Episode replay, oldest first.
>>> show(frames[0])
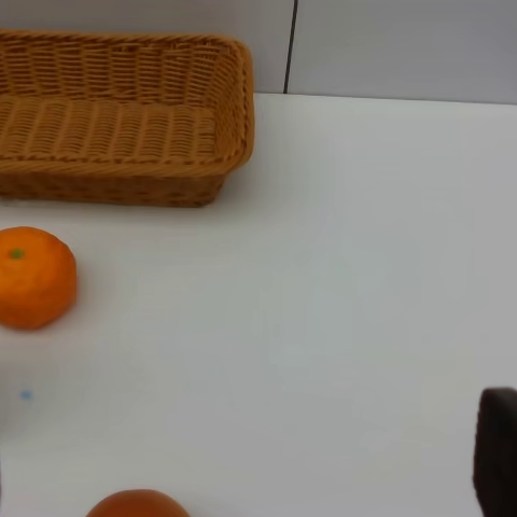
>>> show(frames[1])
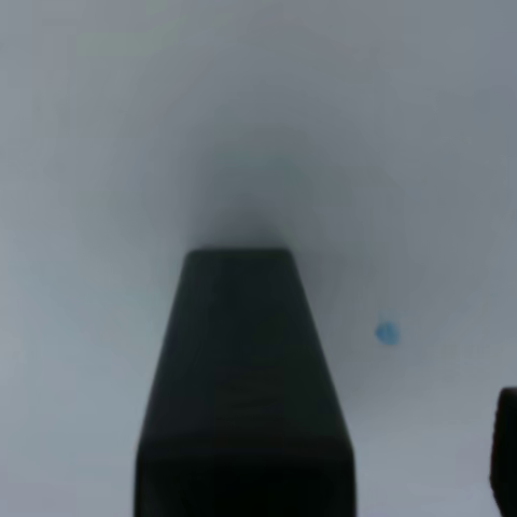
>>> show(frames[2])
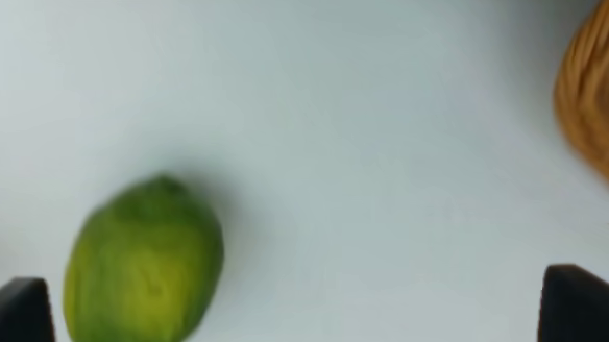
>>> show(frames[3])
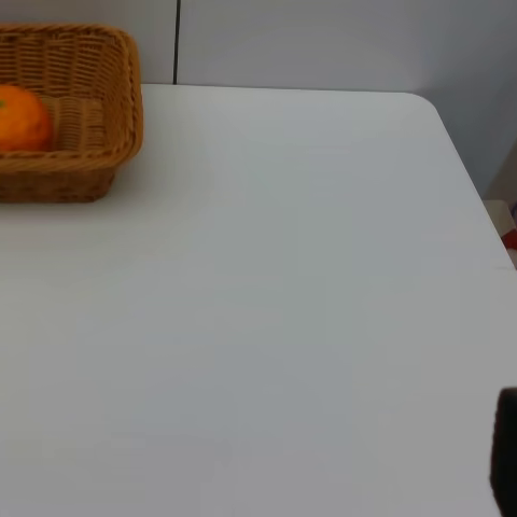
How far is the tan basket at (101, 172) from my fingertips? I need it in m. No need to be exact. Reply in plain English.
The distance separating the tan basket at (101, 172) from the fingertips is 0.40 metres.
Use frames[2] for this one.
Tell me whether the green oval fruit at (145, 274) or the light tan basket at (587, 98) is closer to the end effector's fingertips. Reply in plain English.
The jaws are nearer to one of the green oval fruit at (145, 274) and the light tan basket at (587, 98), namely the green oval fruit.
